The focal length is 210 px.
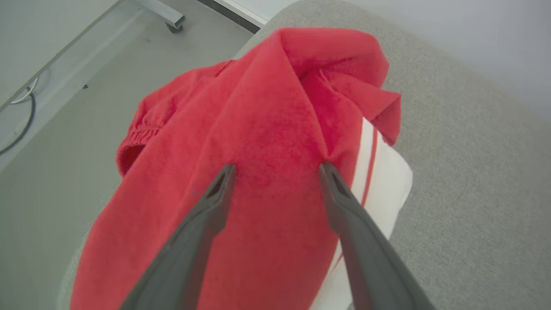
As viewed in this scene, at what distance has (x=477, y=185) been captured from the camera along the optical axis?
0.623 feet

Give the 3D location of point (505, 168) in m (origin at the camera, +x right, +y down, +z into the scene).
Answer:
(0.228, 0.004, 0.197)

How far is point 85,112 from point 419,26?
0.905m

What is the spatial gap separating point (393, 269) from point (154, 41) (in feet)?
3.354

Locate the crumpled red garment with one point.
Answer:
(267, 103)

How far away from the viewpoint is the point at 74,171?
584mm

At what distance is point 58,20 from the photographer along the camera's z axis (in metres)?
0.561

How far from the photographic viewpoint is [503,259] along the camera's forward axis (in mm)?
172

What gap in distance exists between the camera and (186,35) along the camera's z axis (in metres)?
0.788

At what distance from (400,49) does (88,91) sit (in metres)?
0.881

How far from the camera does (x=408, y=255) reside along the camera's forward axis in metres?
0.173

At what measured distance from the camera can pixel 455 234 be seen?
0.177m

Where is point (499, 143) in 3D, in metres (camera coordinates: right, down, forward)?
(0.232, -0.022, 0.206)

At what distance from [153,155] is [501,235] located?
29.8 centimetres

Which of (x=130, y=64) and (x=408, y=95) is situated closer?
(x=408, y=95)

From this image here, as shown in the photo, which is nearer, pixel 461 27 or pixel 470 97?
pixel 470 97

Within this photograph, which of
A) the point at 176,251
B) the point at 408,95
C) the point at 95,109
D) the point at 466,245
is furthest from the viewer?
the point at 95,109

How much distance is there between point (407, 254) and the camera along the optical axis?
0.173 metres
